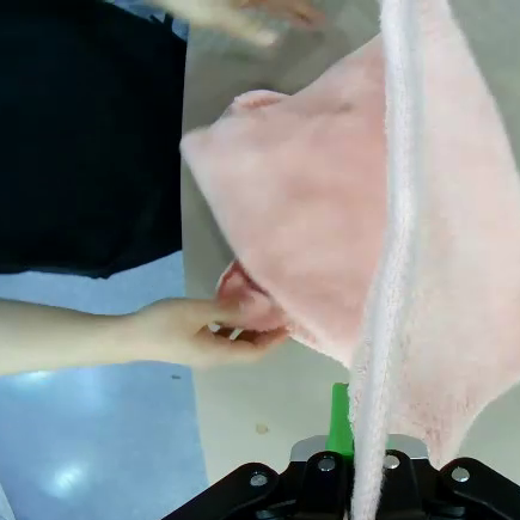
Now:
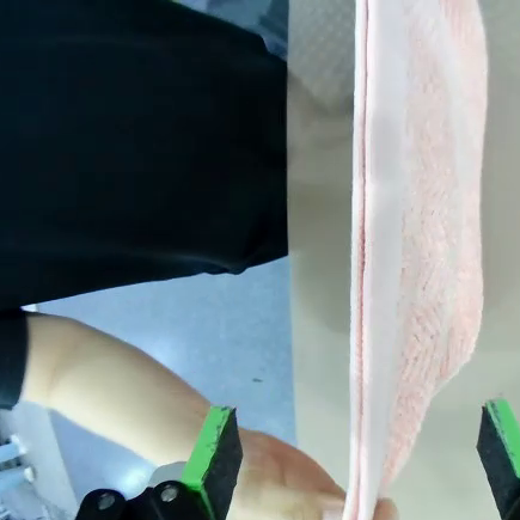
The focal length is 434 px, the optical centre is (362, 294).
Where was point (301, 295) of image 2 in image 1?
[199, 287]
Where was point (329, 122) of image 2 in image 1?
[231, 88]
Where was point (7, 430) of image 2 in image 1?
out of view
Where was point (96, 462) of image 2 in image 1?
[24, 464]
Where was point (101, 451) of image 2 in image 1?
[28, 453]
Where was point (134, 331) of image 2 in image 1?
hidden
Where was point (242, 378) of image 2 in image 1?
[161, 374]
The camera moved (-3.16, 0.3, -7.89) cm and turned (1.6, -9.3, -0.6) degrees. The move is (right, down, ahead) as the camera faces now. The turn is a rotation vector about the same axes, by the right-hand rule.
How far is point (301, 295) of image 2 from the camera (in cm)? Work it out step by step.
In image 1: (199, 287)
Lens distortion: too large to triangulate
Depth by eye ≈ 64.6 cm
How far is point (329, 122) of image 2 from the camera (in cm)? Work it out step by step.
In image 1: (231, 88)
Lens distortion: too large to triangulate
Depth by eye ≈ 58.7 cm
